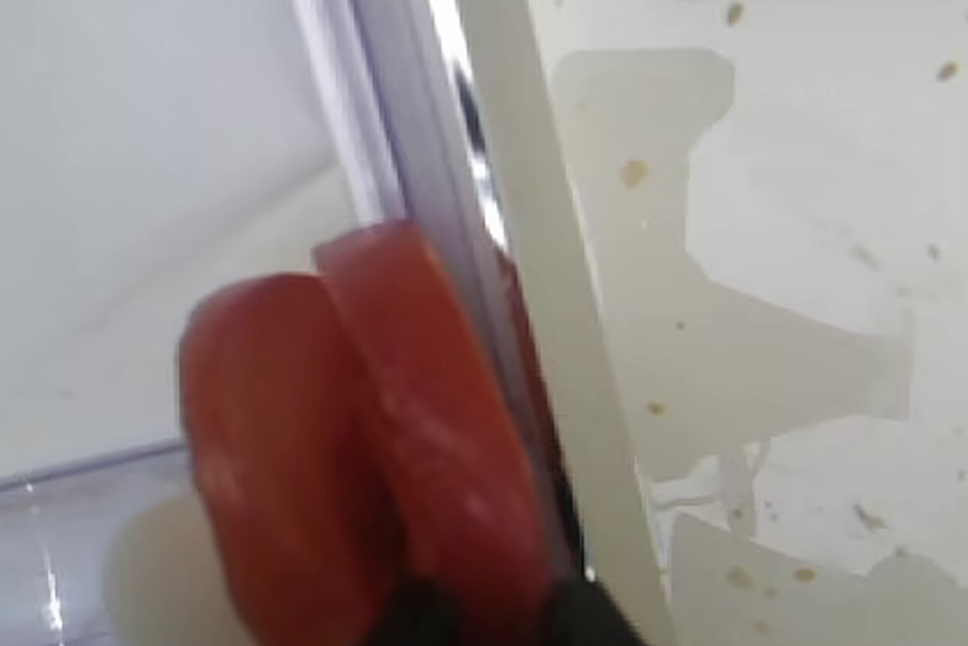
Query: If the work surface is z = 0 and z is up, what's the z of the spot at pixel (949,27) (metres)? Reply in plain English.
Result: Its height is 0.000 m.
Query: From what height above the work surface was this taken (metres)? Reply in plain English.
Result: The camera is at 0.168 m.
